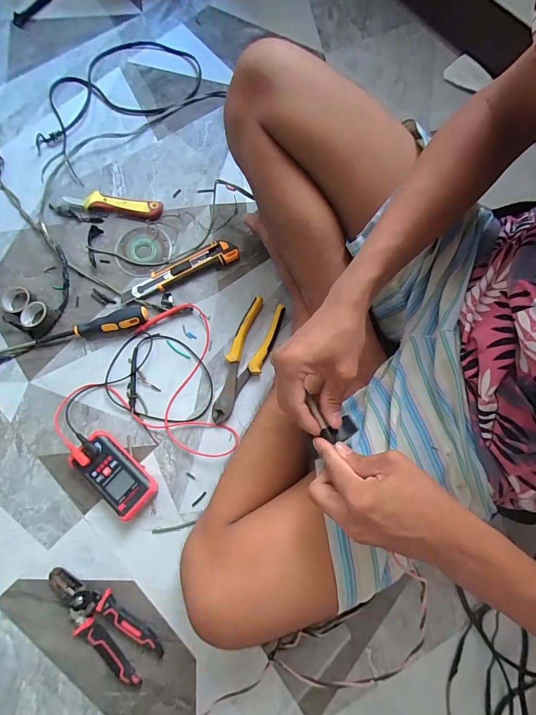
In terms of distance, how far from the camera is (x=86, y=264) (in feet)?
1.809

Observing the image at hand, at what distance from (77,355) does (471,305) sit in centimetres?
53.7

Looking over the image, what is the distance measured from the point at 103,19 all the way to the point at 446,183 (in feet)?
2.572

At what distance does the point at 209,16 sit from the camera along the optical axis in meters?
0.648

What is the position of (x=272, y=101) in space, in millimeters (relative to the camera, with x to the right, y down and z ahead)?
(6, -286, 375)

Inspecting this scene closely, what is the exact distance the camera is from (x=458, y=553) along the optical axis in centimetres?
24.5

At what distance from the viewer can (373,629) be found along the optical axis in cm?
44.0

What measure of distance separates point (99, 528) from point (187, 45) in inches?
33.31

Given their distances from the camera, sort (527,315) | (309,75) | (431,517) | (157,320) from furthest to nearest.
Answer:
(157,320) → (309,75) → (527,315) → (431,517)

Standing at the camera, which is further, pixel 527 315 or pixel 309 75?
pixel 309 75

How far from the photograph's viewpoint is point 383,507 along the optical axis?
0.250m

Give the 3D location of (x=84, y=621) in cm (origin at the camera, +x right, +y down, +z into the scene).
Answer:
(-23.6, 33.8, 43.0)

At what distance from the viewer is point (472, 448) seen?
0.352m

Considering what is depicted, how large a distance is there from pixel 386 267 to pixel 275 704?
0.533 m

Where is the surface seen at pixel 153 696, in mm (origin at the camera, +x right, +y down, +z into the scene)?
(-145, 427, 423)

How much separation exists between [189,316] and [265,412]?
8.37 inches

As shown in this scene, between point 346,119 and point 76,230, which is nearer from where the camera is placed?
point 346,119

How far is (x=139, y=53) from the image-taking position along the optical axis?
63.4 centimetres

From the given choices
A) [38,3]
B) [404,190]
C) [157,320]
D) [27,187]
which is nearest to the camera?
[404,190]

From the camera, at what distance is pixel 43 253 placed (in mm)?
552

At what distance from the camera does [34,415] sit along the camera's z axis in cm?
49.8

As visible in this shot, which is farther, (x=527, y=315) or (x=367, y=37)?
(x=367, y=37)

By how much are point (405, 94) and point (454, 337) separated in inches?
23.12
